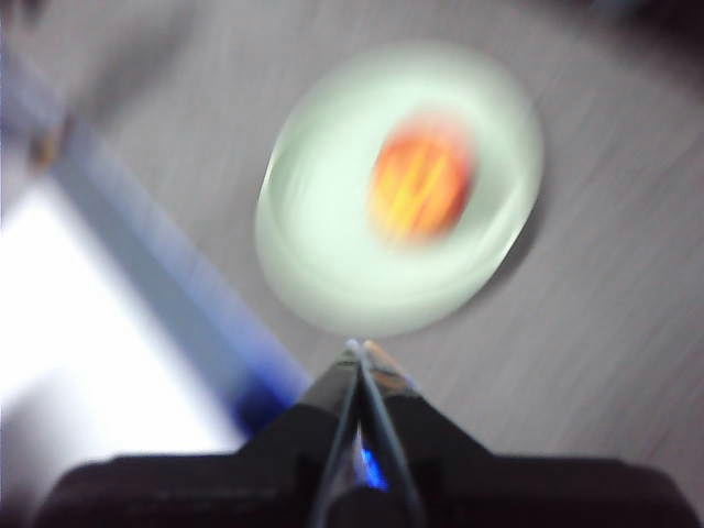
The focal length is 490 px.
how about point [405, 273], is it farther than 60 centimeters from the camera No.
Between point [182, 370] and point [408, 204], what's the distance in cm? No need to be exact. 20 centimeters.
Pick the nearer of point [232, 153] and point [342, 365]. Point [342, 365].
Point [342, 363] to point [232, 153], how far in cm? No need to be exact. 36 centimeters.
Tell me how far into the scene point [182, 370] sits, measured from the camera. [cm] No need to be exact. 36 centimeters.
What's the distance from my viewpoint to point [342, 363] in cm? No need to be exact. 12 centimeters.
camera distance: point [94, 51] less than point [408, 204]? No.
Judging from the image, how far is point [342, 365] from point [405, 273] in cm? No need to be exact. 25 centimeters.
